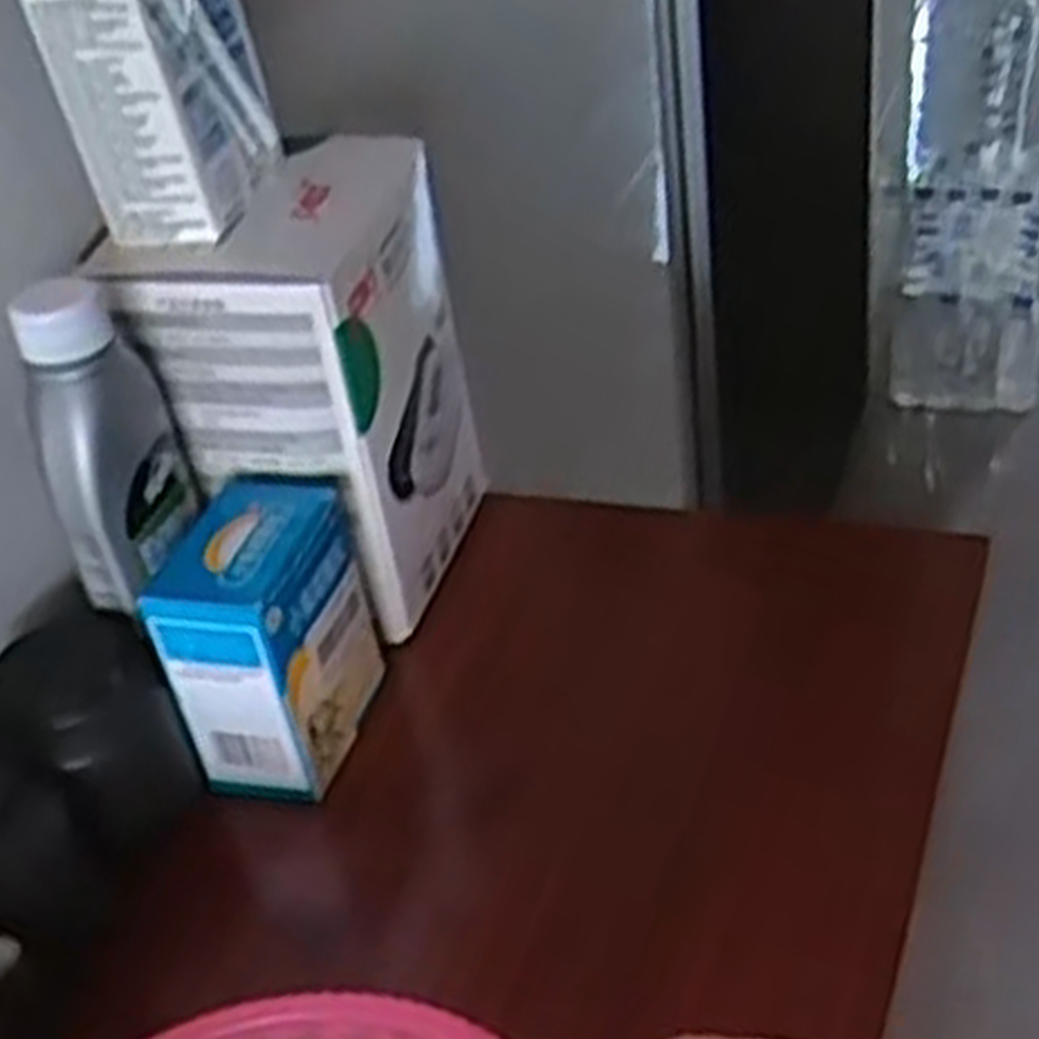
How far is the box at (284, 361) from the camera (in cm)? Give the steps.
Edges: (245, 207), (427, 609)
Actual size ≈ 17.5 cm
Apparent size = √((427 − 245)² + (609 − 207)²) = 441 px
Focal length ≈ 1540 px
Depth = focal length × actual size ÷ apparent size = 1540 × 17.5 ÷ 441 = 61.1 cm
